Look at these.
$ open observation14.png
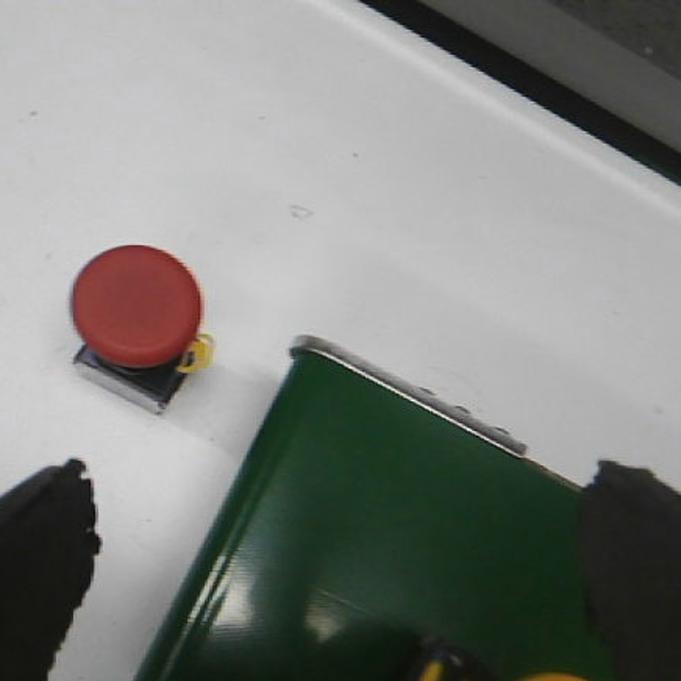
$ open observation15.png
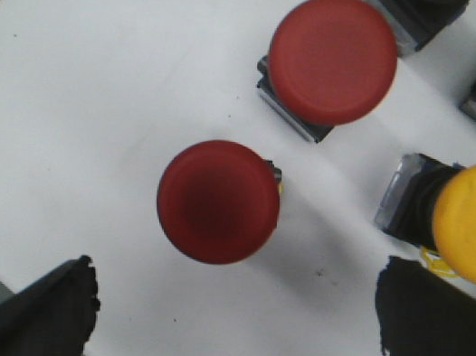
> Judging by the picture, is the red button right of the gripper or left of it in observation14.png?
Left.
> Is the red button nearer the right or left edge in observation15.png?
Right.
